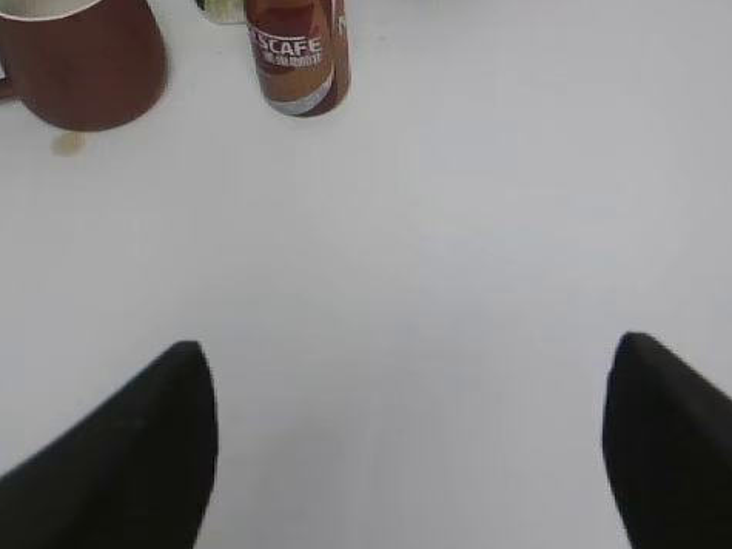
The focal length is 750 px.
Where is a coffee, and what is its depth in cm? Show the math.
Position in the image: (295, 14)
Endpoints: (244, 10), (343, 2)
Size in pixels = √((343 − 244)² + (10 − 2)²) = 99 px
True size ≈ 5.4 cm
Depth = focal length × true size ÷ size in pixels = 750 × 5.4 ÷ 99 = 40.9 cm
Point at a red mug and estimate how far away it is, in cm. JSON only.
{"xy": [57, 30], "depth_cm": 39.2}
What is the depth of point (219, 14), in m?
0.503
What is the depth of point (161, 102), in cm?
46.9
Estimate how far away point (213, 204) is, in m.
0.425
